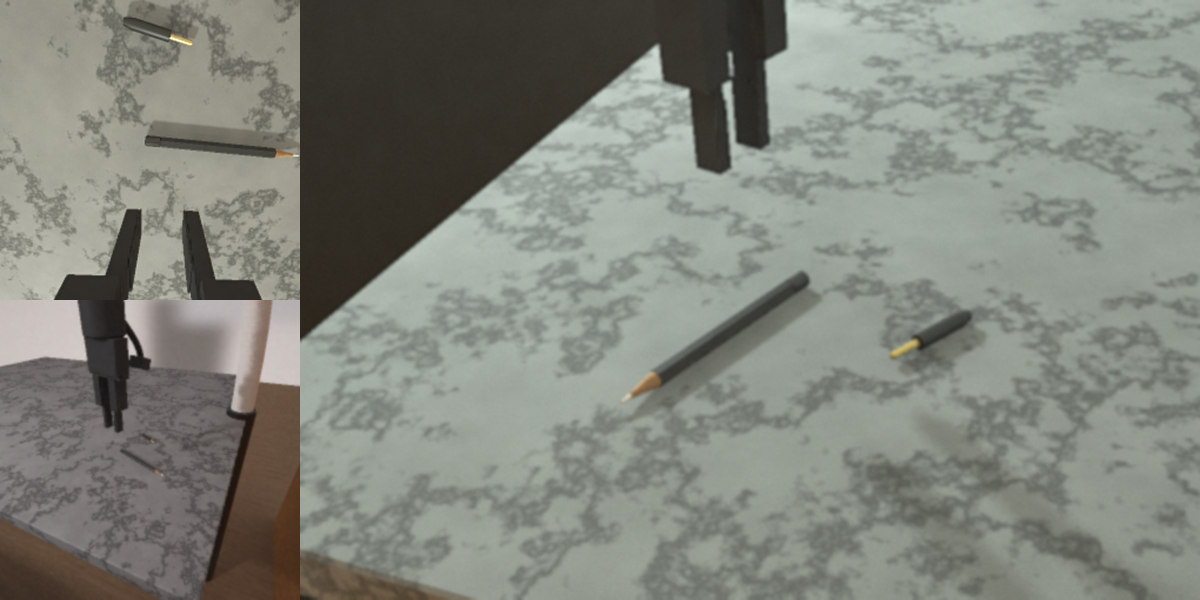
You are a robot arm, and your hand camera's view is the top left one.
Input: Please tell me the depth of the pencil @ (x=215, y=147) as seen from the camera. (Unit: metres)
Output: 0.177m
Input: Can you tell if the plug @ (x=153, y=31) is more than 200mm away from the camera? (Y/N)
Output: N
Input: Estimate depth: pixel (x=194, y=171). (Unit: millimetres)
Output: 195mm
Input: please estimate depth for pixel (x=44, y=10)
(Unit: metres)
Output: 0.167m
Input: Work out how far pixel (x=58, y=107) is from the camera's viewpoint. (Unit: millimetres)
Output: 189mm
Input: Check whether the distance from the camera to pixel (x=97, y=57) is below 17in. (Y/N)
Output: Y
